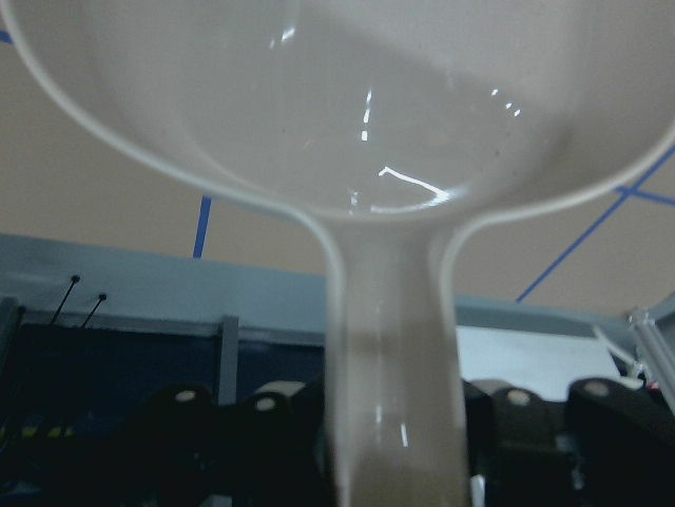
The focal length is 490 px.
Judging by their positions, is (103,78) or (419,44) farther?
(419,44)

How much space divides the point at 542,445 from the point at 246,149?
16.1cm

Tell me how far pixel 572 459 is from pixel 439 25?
0.20m

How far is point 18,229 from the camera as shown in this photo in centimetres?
49.6

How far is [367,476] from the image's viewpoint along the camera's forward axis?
103mm

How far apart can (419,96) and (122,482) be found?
0.643 feet

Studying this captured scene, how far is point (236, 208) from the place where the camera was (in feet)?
1.67

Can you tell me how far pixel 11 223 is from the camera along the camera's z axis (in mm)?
490

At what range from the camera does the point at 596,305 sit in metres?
0.69

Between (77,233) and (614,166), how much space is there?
1.646 feet

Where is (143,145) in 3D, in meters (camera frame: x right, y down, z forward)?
(-0.067, -0.036, 0.166)

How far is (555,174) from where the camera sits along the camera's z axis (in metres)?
0.18

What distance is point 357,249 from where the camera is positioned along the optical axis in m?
0.13

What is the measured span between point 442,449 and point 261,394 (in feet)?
0.14

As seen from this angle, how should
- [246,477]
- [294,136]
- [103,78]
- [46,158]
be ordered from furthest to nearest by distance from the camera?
[46,158] > [294,136] > [103,78] > [246,477]

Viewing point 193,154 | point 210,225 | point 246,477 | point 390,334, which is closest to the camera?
point 246,477

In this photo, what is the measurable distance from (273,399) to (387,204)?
120 millimetres

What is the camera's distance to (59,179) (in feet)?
1.50

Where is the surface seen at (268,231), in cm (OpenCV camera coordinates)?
(-8.1, -2.3, 53.6)

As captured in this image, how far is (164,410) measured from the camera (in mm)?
101

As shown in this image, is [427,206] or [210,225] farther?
[210,225]

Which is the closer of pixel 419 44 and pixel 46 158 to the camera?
pixel 419 44

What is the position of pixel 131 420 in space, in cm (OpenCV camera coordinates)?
(-4.2, 3.4, 9.8)
